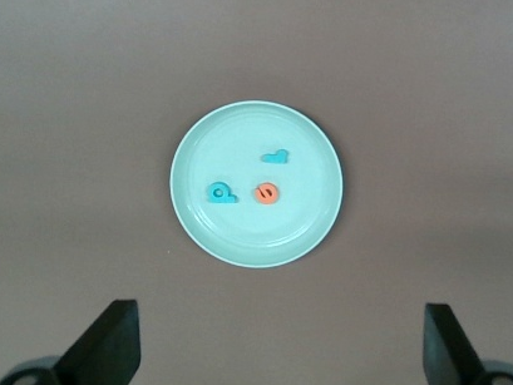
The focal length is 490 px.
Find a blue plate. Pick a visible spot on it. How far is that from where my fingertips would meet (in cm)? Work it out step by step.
Where the fingertips would meet: pixel (286, 314), depth ≈ 16.4 cm
Blue plate: pixel (255, 172), depth ≈ 57.5 cm
Forward = object depth − fingertip depth = 57.5 − 16.4 = 41.1 cm
Right of the fingertips ≈ -6.3 cm
Down from the fingertips ≈ -1.8 cm
Distance = √(forward² + right² + down²) = √(41.1² + (-6.3)² + (-1.8)²) = 41.6 cm
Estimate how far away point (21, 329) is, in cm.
62.3
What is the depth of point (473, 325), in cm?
60.8
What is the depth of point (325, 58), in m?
0.56
